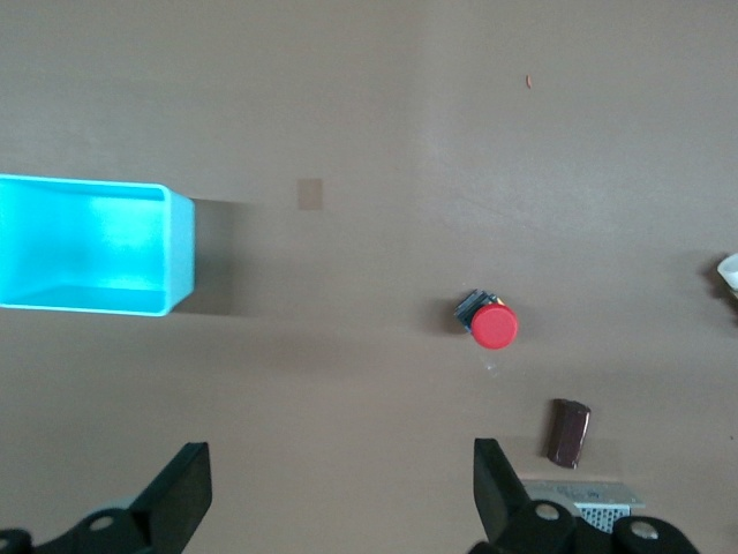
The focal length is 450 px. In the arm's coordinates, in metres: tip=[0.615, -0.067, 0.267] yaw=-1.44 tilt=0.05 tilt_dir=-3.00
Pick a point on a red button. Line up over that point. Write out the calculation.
Red button: pixel (492, 322)
Where the gripper would land: (362, 304)
Error right in the image ≈ 0.112 m
Error up in the image ≈ -0.005 m
Image right, in the arm's axes = (cos(yaw), sin(yaw)) = (cos(-1.44), sin(-1.44)) = (0.130, -0.991)
Image up, in the arm's axes = (-sin(yaw), cos(yaw)) = (0.991, 0.130)
Move = error right * image right + error up * image up = 0.112 * (0.130, -0.991) + (-0.005) * (0.991, 0.130) = (0.010, -0.112) m
Goal = tip + move = (0.615, -0.067) + (0.010, -0.112) = (0.625, -0.179) m
Length of the move = sqrt(0.010^2 + (-0.112)^2) = 0.112 m
Lined up to begin with (within 0.02 m)? 0.112 >= 0.02, so no
